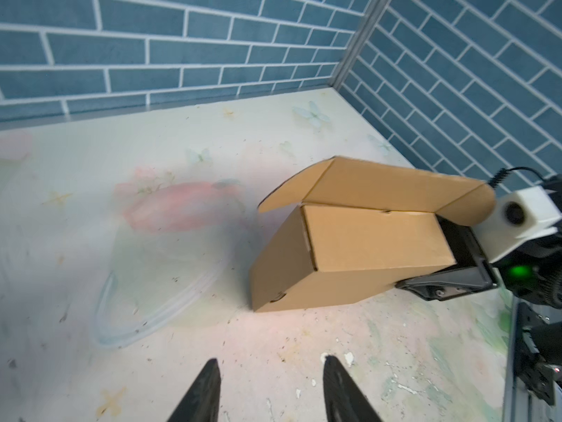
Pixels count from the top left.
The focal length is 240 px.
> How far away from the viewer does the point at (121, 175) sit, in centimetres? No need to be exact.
Looks like 32 centimetres.
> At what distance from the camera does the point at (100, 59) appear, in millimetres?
That's 343 millimetres.
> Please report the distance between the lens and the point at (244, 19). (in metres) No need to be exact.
Estimated at 0.46 metres.
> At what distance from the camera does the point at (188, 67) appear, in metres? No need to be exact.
Close to 0.45 metres.
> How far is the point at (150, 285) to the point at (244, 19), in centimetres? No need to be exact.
Estimated: 46 centimetres.
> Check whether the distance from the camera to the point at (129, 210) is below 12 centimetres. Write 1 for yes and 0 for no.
0
